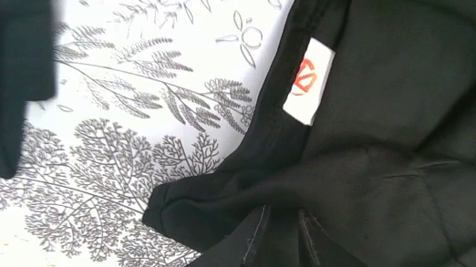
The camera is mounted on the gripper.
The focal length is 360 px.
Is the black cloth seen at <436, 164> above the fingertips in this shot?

yes

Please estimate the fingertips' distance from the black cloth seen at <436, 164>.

6.7 cm

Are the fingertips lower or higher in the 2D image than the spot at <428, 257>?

higher

